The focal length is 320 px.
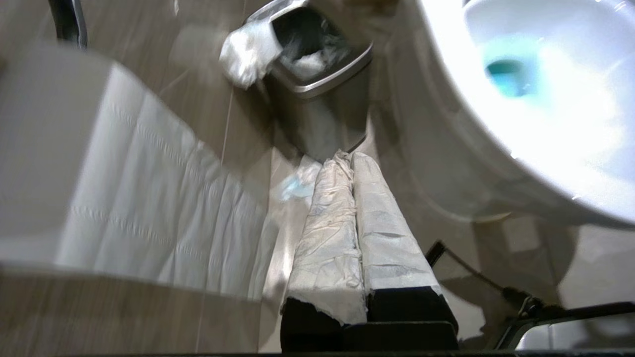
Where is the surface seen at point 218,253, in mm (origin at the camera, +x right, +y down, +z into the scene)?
(-88, 60, 277)

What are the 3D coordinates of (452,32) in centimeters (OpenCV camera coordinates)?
(16.7, -19.4, 40.5)

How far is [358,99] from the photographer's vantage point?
2.154ft

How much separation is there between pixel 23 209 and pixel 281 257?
63.3 cm

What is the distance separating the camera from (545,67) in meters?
0.563

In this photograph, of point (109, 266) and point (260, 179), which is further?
point (260, 179)

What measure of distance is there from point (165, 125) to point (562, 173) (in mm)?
361

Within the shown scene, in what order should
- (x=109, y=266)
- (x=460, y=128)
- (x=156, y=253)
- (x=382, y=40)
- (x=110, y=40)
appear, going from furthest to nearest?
(x=382, y=40), (x=460, y=128), (x=110, y=40), (x=156, y=253), (x=109, y=266)

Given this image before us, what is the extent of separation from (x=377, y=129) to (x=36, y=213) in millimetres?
800

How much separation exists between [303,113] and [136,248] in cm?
48.2

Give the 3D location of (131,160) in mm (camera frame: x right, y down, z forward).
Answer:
(-102, -13, 171)

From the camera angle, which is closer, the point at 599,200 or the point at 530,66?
the point at 599,200

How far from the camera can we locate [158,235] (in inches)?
7.65

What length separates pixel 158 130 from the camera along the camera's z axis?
194mm

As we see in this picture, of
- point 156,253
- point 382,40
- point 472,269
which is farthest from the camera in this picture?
point 382,40

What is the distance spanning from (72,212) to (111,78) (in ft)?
0.232

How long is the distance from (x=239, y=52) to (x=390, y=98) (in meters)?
0.480

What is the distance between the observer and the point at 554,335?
1.362 feet

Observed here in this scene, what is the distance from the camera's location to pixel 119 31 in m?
0.314

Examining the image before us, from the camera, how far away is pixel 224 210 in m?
0.286

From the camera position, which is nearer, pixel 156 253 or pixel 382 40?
pixel 156 253

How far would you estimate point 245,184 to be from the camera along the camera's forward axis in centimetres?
65.2

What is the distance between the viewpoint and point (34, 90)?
0.480ft
